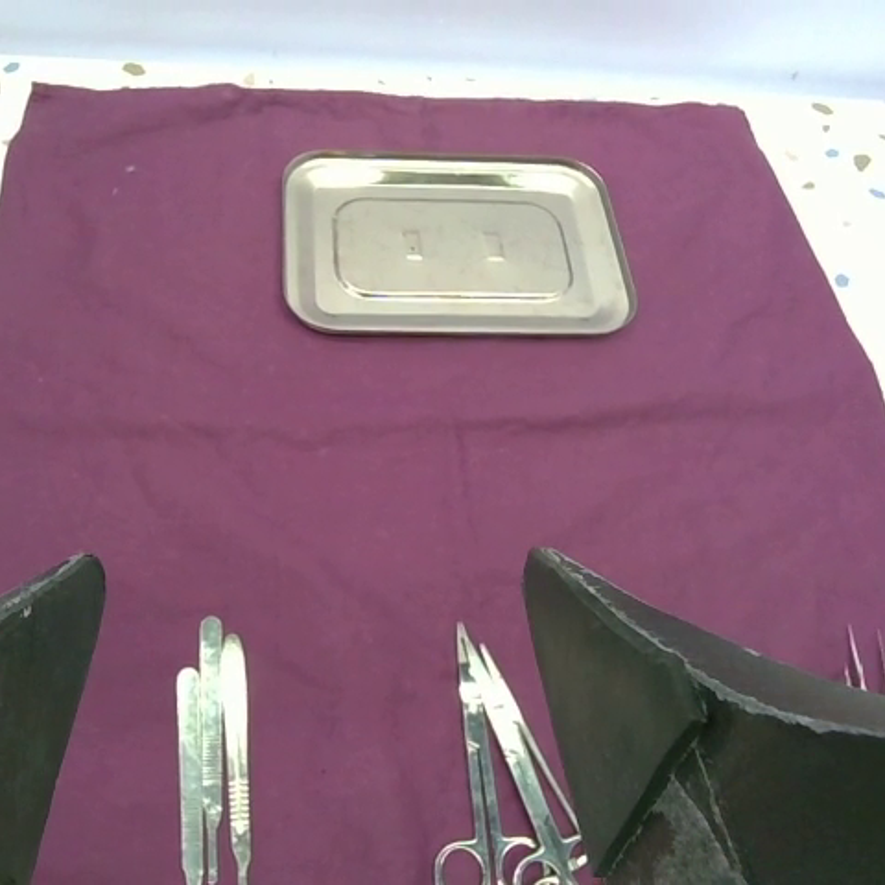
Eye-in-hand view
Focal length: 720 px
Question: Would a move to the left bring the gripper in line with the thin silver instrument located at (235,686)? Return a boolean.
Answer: true

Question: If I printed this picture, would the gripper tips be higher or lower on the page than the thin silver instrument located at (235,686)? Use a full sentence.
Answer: In the picture, the gripper tips appear higher than the thin silver instrument located at (235,686).

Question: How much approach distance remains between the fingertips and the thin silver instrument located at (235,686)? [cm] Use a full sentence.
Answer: The approach-axis offset between the TCP and the thin silver instrument located at (235,686) is 7.5 cm.

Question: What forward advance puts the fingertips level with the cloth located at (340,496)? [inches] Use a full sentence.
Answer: Only counting the approach direction, the cloth located at (340,496) is forward of the fingertip plane by 7.1 in.

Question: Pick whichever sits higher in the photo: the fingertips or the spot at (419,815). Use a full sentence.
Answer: The fingertips are higher in the photo.

